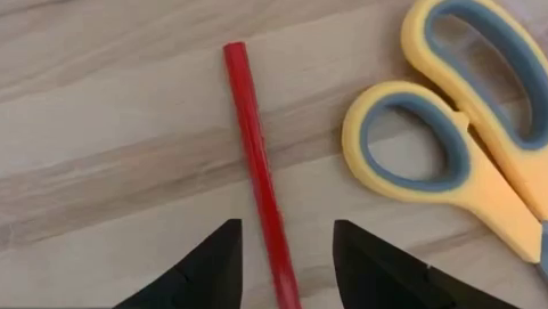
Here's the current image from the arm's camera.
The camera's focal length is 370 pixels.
In camera coordinates, the spot at pixel (x=458, y=146) has a depth of 130 mm.
Of the spot at pixel (x=366, y=211) and the spot at pixel (x=379, y=254), the lower depth value goes to the spot at pixel (x=379, y=254).
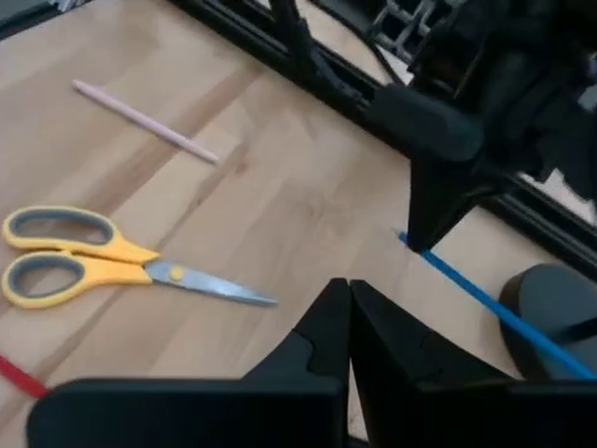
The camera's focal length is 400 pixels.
In camera coordinates, the spot at pixel (x=29, y=298) has a depth of 255 mm.
Of the spot at pixel (x=189, y=308) and the spot at pixel (x=325, y=283), the lower depth value goes to the spot at pixel (x=189, y=308).
